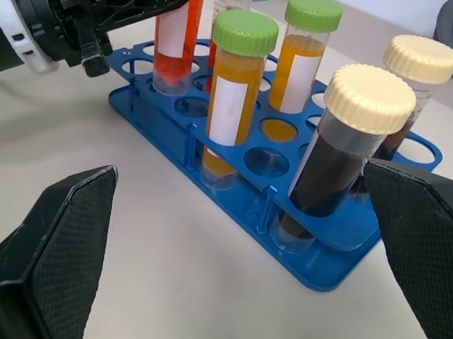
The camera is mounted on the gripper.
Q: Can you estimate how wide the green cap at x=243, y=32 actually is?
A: Probably around 34 mm.
